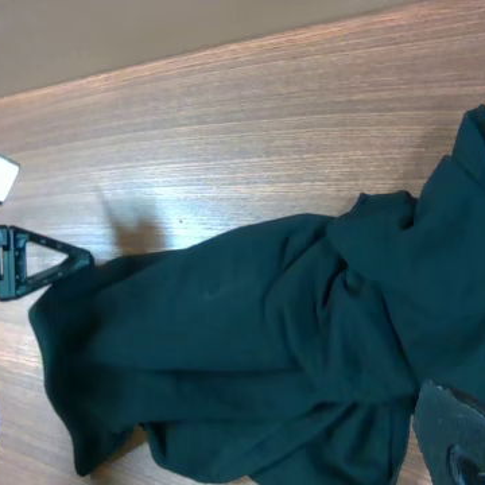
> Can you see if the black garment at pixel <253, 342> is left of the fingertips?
No.
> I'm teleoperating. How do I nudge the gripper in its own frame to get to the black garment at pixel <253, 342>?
Right: 2.9 cm, down: 14.1 cm and forward: 20.5 cm.
